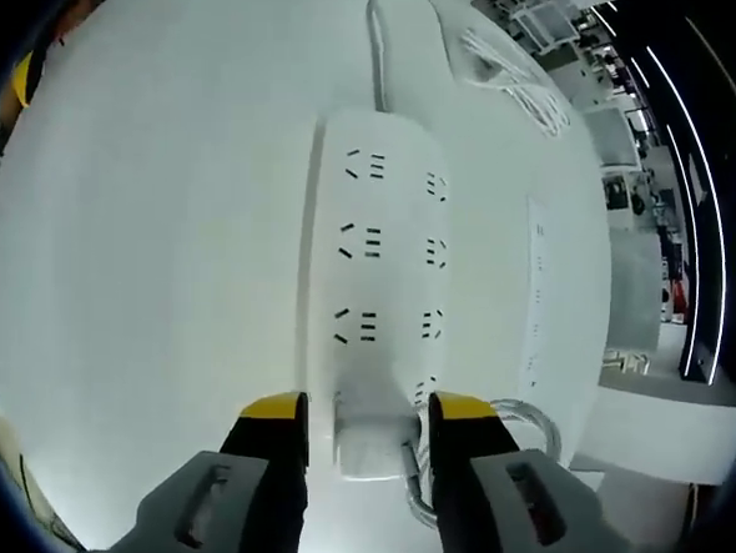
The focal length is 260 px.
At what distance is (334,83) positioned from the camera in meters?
0.156

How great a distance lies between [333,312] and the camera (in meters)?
0.132

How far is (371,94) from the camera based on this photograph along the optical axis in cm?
16.9

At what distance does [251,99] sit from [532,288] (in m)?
0.325

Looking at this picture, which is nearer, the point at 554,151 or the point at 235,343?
the point at 235,343

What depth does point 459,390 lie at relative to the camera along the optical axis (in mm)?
209

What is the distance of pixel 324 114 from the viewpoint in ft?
0.504

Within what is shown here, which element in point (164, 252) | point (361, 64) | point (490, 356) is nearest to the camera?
point (164, 252)

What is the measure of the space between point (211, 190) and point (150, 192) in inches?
1.60

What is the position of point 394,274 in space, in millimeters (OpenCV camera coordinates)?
(14, -1, 142)

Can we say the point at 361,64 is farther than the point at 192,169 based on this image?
Yes

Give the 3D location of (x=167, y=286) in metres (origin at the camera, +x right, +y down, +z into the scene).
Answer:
(-0.112, 0.005, 0.117)

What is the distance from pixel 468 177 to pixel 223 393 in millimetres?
251

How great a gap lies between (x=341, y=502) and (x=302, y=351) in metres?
0.148

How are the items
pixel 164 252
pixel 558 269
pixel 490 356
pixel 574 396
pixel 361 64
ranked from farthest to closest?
pixel 574 396 → pixel 558 269 → pixel 490 356 → pixel 361 64 → pixel 164 252

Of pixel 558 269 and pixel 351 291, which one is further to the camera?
pixel 558 269

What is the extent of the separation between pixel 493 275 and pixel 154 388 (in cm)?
28.2

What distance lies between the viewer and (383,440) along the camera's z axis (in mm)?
79

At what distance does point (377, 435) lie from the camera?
7.9 centimetres

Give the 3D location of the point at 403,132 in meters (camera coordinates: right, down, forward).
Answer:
(0.022, -0.090, 0.148)

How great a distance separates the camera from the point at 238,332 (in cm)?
13.6

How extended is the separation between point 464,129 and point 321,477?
0.328 m

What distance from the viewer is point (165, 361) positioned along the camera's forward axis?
11.5 cm
